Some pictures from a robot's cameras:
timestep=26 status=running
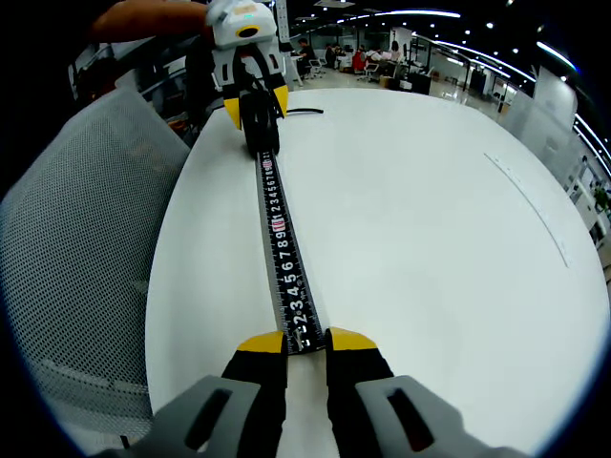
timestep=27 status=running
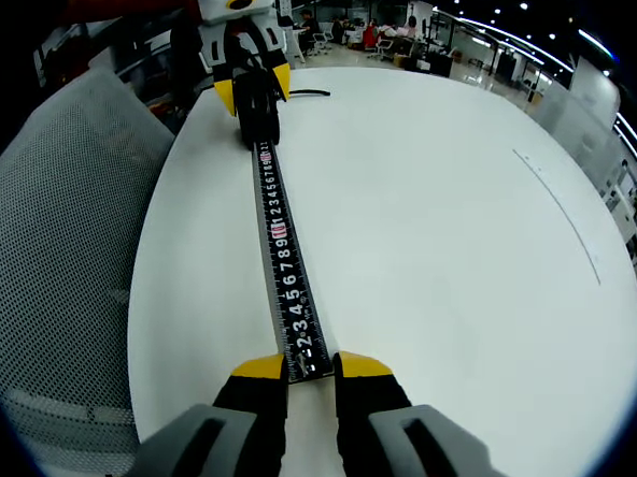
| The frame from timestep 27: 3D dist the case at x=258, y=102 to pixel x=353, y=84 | 29.9 centimeters. |
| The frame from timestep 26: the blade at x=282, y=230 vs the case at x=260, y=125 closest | The blade. |
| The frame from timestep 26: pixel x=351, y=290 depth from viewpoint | 14.6 centimeters. |
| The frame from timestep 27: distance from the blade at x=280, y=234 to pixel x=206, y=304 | 7.5 centimeters. |
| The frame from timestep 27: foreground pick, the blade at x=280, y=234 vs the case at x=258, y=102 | The blade. |
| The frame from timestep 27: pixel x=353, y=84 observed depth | 39.8 centimeters. |
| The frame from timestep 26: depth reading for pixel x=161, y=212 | 23.5 centimeters. |
